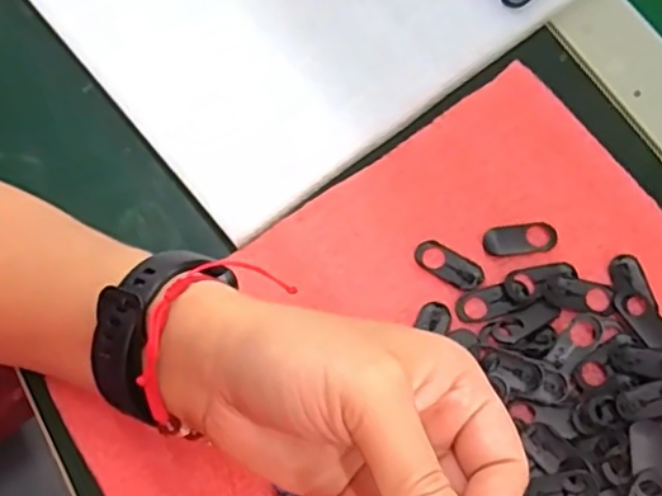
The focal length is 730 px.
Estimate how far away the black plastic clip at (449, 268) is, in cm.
31.9
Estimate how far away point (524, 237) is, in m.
0.32
